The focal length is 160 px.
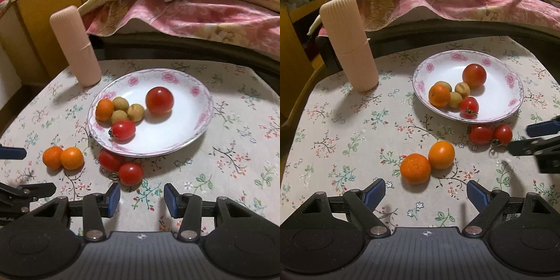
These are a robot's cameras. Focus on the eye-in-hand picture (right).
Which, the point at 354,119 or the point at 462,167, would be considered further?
the point at 354,119

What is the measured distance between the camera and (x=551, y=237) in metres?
0.040

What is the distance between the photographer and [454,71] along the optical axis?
0.282 metres

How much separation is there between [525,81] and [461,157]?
22.6 cm

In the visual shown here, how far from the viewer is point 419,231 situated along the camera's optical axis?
0.060 m

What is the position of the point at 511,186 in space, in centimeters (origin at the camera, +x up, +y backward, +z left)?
(-5.9, -17.6, -11.7)

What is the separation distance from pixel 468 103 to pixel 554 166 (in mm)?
138

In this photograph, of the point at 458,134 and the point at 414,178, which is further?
the point at 458,134

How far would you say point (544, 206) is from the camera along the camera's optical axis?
2.53 inches

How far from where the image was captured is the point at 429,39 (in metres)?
0.296

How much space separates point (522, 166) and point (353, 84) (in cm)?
31.2

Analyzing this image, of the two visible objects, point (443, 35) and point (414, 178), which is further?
point (443, 35)

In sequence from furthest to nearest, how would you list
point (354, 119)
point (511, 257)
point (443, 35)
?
point (443, 35) → point (354, 119) → point (511, 257)

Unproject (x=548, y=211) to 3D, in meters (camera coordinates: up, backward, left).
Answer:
(-0.038, -0.059, -0.068)

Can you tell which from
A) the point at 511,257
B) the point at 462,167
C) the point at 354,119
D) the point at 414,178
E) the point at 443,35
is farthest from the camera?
the point at 443,35

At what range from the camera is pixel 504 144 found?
194 mm

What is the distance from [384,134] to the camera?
23.8 centimetres

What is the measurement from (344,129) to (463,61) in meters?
0.253

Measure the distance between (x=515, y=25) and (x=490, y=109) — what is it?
0.909ft

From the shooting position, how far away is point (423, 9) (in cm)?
24.2

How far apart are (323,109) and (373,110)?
0.399 ft

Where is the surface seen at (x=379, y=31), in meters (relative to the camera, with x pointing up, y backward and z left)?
(0.238, -0.286, 0.090)

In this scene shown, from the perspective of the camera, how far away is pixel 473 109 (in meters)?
0.207
